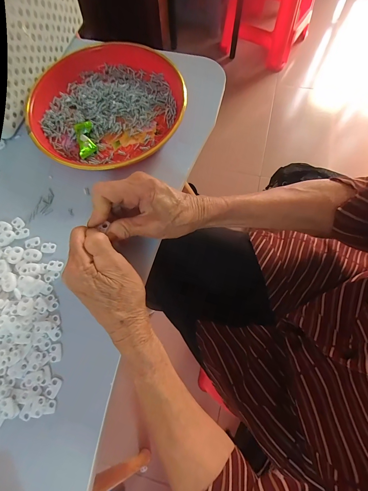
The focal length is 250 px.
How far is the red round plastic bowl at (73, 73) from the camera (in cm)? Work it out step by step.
Edges: (25, 106), (186, 105)
True size ≈ 22.9 cm
Apparent size = √((186 − 25)² + (106 − 105)²) = 161 px
Distance = focal length × true size / apparent size = 250 × 22.9 / 161 = 35.6 cm
